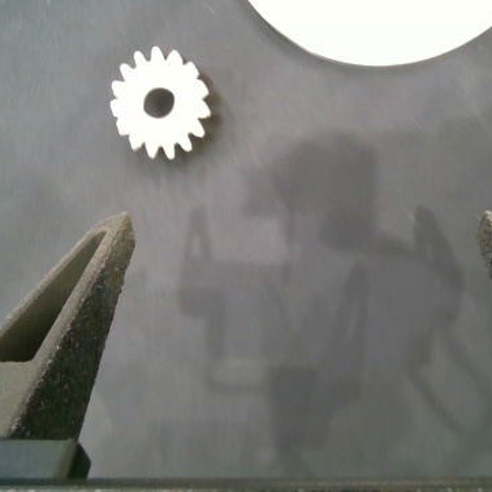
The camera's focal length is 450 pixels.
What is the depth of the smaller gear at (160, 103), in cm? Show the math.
True size ≈ 3.8 cm
Edge pixels: (160, 49), (160, 146)
Size in pixels = 146 - 49 = 97 px
Depth = focal length × true size / size in pixels = 450 × 3.8 / 97 = 17.6 cm
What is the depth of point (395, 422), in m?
0.217
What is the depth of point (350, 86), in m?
0.194
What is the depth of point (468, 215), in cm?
19.6
